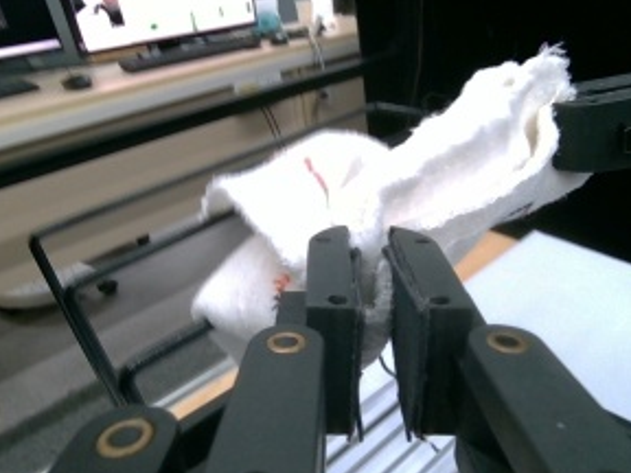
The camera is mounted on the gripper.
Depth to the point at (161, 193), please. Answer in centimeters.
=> 140.2 cm
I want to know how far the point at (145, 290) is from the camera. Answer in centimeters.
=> 171.0 cm
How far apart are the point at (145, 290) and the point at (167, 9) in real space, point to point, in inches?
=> 37.4 in
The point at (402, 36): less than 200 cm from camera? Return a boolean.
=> true
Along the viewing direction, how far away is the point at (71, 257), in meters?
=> 1.299 m
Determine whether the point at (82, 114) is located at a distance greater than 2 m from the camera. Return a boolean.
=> false
